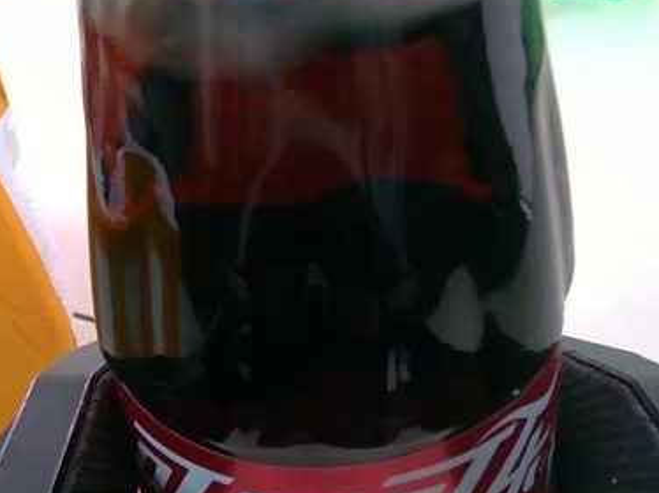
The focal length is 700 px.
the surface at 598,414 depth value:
78mm
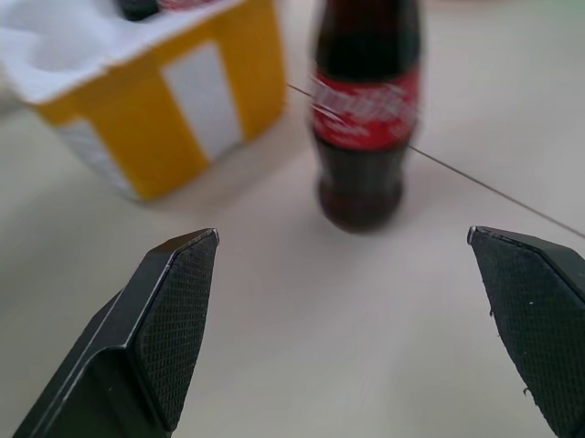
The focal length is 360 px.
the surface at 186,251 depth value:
80mm
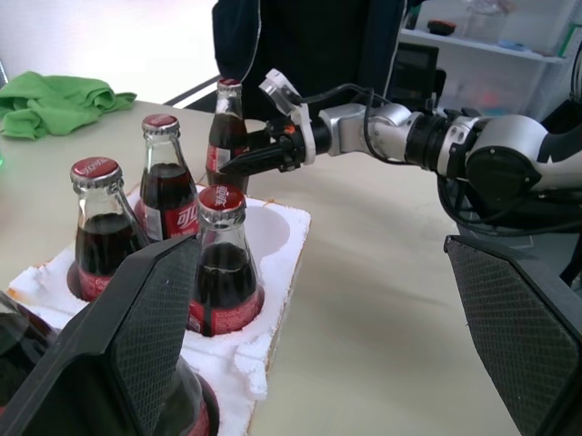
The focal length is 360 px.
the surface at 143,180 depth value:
299mm
